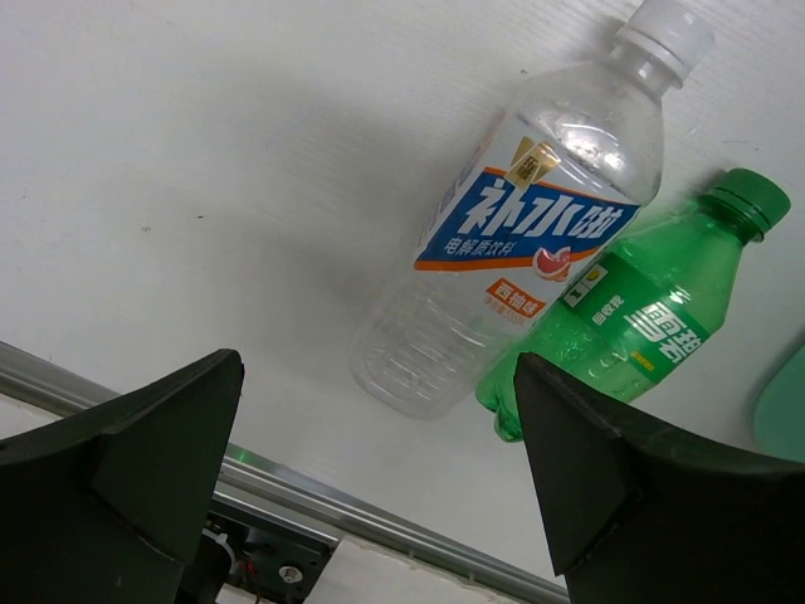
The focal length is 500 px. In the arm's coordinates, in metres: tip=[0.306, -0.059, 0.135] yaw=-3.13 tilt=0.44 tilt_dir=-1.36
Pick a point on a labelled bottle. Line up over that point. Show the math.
Labelled bottle: at (566, 169)
Spot straight below the gripper: (398, 272)
Error right in the picture ≈ 0.062 m
Error up in the picture ≈ 0.047 m
Picture right, in the arm's axes = (cos(yaw), sin(yaw)) = (cos(-3.13), sin(-3.13)) = (-1.000, -0.012)
Picture up, in the arm's axes = (-sin(yaw), cos(yaw)) = (0.012, -1.000)
Move = error right * picture right + error up * picture up = 0.062 * (-1.000, -0.012) + 0.047 * (0.012, -1.000) = (-0.061, -0.048) m
Goal = tip + move = (0.306, -0.059) + (-0.061, -0.048) = (0.245, -0.107) m
Distance to move = sqrt((-0.061)^2 + (-0.048)^2) = 0.078 m
Lined up before moving (within 0.02 m)? 0.078 >= 0.02, so no
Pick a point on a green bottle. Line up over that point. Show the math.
Green bottle: at (638, 313)
Spot straight below the gripper: (398, 272)
Error right in the picture ≈ 0.101 m
Error up in the picture ≈ -0.013 m
Picture right, in the arm's axes = (cos(yaw), sin(yaw)) = (cos(-3.13), sin(-3.13)) = (-1.000, -0.012)
Picture up, in the arm's axes = (-sin(yaw), cos(yaw)) = (0.012, -1.000)
Move = error right * picture right + error up * picture up = 0.101 * (-1.000, -0.012) + (-0.013) * (0.012, -1.000) = (-0.101, 0.012) m
Goal = tip + move = (0.306, -0.059) + (-0.101, 0.012) = (0.205, -0.047) m
Distance to move = sqrt((-0.101)^2 + 0.012^2) = 0.102 m
Lined up before moving (within 0.02 m)? 0.102 >= 0.02, so no
